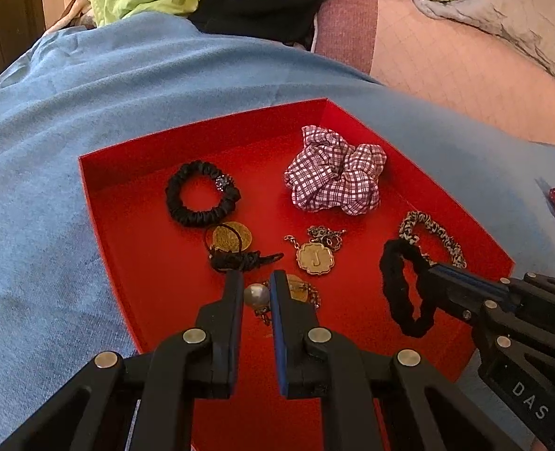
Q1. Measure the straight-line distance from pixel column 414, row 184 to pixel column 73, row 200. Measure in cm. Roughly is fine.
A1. Approx. 28 cm.

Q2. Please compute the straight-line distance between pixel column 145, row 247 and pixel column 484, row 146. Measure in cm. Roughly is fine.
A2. Approx. 49 cm.

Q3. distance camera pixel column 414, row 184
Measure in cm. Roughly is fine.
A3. Approx. 23 cm.

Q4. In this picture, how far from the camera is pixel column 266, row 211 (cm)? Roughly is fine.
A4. Approx. 20 cm.

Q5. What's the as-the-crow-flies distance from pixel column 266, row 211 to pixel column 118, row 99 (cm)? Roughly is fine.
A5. Approx. 22 cm.

